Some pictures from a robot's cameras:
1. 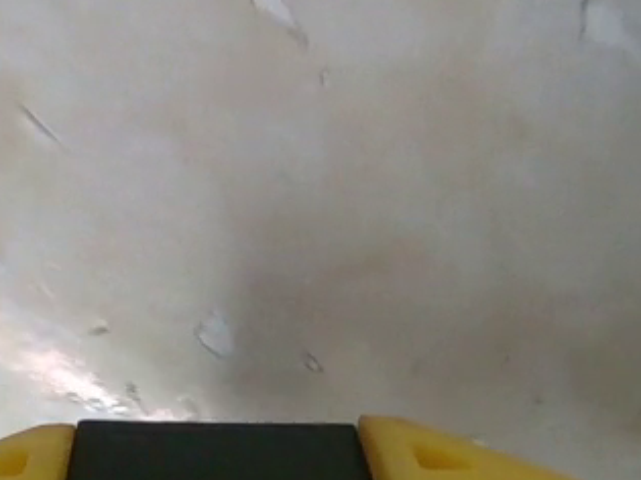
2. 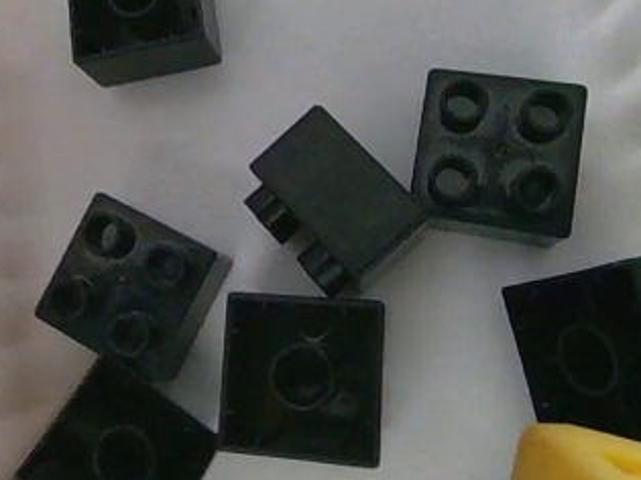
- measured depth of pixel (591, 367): 15.7 centimeters
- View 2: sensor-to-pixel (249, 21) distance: 19.6 centimeters
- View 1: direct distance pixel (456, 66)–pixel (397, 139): 1.5 centimeters
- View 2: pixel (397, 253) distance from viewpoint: 16.5 centimeters
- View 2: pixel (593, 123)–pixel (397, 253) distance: 5.6 centimeters
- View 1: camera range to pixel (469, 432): 14.0 centimeters
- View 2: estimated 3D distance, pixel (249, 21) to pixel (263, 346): 8.2 centimeters
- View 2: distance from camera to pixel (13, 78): 19.6 centimeters
